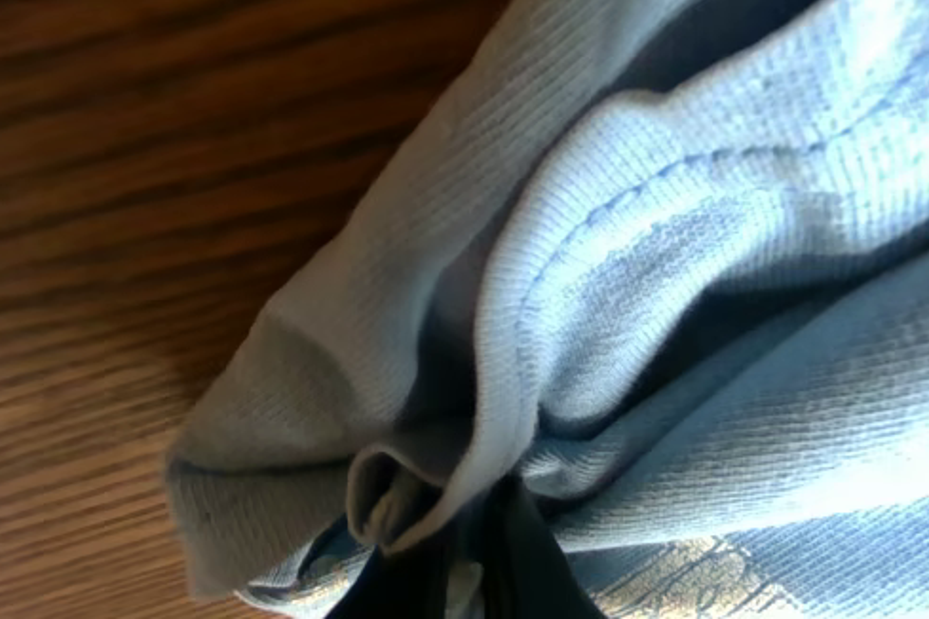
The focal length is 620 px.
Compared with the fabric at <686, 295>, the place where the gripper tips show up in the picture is lower.
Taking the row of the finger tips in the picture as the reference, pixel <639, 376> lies above it.
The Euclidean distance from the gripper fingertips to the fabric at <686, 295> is 4.6 cm.
